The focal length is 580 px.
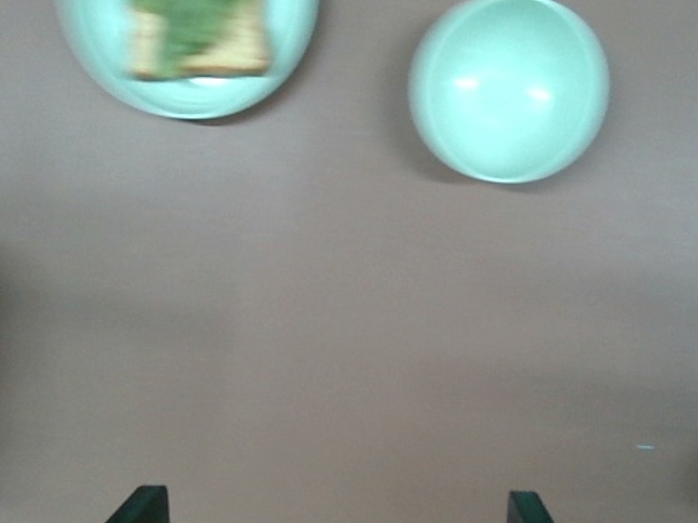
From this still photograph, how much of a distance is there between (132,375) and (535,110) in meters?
0.428

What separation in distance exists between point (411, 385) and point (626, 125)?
28.8cm

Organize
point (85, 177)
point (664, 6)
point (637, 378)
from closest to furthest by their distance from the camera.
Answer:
point (664, 6) < point (637, 378) < point (85, 177)

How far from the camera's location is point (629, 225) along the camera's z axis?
0.481 m

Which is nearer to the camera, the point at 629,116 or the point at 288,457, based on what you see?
the point at 629,116

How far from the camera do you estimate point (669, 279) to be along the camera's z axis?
0.482 meters

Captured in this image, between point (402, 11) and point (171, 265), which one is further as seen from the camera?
point (171, 265)

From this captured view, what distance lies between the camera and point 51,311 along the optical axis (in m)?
0.542

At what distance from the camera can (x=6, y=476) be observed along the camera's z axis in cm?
56.5

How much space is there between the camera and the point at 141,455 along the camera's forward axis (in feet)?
1.798

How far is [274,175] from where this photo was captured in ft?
1.666

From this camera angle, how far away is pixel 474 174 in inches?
17.27

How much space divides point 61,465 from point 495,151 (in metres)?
0.502

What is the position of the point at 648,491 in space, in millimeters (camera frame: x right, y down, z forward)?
(277, 212, 502)

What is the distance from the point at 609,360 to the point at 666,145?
0.618 feet

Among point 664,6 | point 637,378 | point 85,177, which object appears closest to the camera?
point 664,6

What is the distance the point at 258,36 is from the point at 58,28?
18.0 cm

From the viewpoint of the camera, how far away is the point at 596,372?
1.628 ft

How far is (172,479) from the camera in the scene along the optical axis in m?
0.547

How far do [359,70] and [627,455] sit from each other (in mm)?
417

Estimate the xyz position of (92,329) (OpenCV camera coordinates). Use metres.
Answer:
(-0.237, 0.064, 0.539)

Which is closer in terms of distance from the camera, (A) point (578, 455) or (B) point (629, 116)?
(B) point (629, 116)

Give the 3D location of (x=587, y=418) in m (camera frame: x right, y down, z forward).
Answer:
(0.217, 0.142, 0.501)
